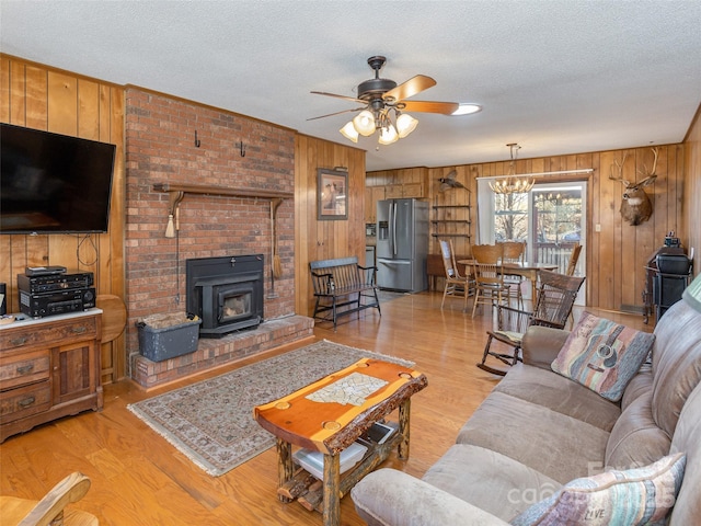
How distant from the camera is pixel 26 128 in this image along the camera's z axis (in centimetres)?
259

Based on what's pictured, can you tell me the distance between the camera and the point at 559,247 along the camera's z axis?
21.8 feet

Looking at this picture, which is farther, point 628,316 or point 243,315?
point 628,316

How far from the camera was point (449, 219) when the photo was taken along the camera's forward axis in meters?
7.64

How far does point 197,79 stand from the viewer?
3154 millimetres

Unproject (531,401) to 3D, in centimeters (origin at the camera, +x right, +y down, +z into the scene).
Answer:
(92, 70, 198)

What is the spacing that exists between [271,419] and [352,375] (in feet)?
2.02

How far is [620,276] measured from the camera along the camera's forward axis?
5996mm

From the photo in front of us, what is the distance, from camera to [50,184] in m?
2.79

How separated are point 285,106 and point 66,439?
3.21 metres

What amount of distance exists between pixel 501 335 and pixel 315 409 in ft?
6.31

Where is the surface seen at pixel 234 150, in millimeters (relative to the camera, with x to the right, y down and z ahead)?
(-1230, -1195, 4180)

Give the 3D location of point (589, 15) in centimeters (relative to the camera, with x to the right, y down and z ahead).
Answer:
(133, -138, 219)

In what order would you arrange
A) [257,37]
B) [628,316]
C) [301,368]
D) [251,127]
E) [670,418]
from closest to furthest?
[670,418]
[257,37]
[301,368]
[251,127]
[628,316]

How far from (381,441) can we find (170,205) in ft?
9.13

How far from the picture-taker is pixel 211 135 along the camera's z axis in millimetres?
3941

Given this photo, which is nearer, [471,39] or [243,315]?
[471,39]

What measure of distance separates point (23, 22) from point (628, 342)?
3.84 meters

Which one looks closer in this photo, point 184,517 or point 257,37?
point 184,517

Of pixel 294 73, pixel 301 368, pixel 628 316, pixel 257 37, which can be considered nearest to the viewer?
pixel 257 37

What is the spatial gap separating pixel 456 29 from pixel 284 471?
2.60 metres

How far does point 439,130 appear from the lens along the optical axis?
15.5 ft

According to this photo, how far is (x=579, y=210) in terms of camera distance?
6379 mm
